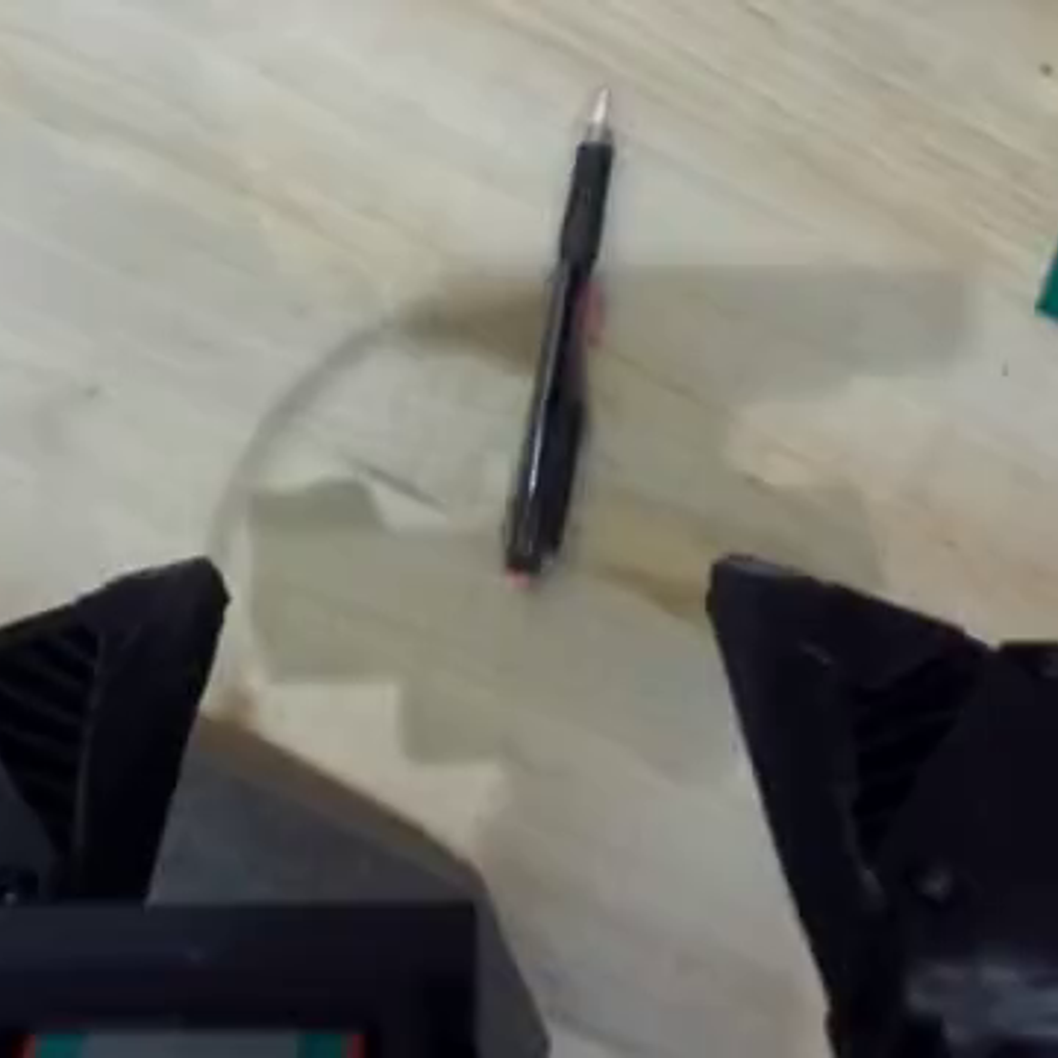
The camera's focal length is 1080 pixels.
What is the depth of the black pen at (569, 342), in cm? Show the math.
Actual span ≈ 13.8 cm
Opposite edges: (526, 581), (609, 125)
Apparent span = √((609 − 526)² + (581 − 125)²) = 463 px
Depth = focal length × actual span / apparent span = 1080 × 13.8 / 463 = 32.2 cm
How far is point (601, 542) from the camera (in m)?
0.332
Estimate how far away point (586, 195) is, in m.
0.313
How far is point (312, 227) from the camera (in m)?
0.323
